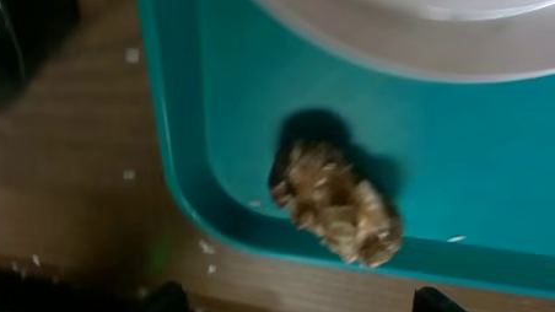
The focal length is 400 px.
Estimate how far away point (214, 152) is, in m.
0.181
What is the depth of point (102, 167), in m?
0.198
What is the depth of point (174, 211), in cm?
21.1
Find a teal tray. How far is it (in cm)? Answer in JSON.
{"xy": [524, 165], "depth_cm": 16.6}
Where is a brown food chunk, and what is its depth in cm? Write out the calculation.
Position in the image: (337, 205)
Endpoints: (283, 152), (386, 259)
Size in pixels = √((386 − 283)² + (259 − 152)²) = 149 px
Actual size ≈ 6.2 cm
Depth = focal length × actual size ÷ size in pixels = 400 × 6.2 ÷ 149 = 16.6 cm
